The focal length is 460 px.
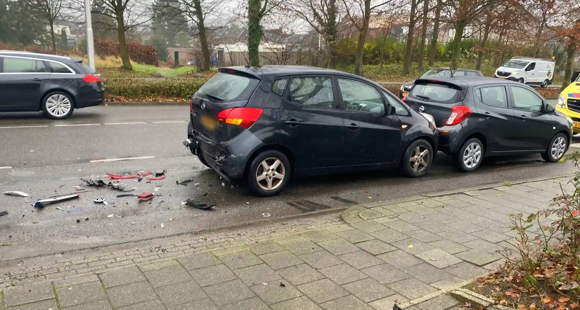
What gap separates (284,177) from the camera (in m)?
6.21

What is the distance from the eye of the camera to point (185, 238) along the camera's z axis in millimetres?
4719

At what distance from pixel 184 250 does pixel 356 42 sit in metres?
30.5

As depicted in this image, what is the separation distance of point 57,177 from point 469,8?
18145 millimetres

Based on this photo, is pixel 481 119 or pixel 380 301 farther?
pixel 481 119

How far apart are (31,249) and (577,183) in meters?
4.91

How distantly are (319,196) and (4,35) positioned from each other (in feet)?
129

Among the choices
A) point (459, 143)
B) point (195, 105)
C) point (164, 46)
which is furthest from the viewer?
point (164, 46)

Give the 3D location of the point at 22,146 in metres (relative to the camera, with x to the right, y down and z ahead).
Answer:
(-4.88, -0.15, 8.38)

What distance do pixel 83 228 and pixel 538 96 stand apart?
27.3 feet

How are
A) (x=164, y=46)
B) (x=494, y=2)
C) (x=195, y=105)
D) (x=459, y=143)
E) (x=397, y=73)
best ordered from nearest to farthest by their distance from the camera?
1. (x=195, y=105)
2. (x=459, y=143)
3. (x=494, y=2)
4. (x=397, y=73)
5. (x=164, y=46)

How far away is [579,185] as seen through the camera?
388cm

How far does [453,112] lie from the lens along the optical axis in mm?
7801

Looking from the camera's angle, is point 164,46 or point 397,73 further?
point 164,46

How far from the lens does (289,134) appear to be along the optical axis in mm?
6055

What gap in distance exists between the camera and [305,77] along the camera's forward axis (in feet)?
20.8

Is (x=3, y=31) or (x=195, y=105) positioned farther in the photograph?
(x=3, y=31)

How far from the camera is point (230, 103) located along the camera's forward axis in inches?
230

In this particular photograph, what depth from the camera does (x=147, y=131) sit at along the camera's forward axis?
10.5 meters

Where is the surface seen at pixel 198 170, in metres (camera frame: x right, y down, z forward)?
(-1.48, 0.24, 7.40)

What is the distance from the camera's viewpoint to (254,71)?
6.21 metres

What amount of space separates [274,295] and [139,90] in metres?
13.9

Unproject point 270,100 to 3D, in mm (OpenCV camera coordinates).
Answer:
(-259, -713, 5965)
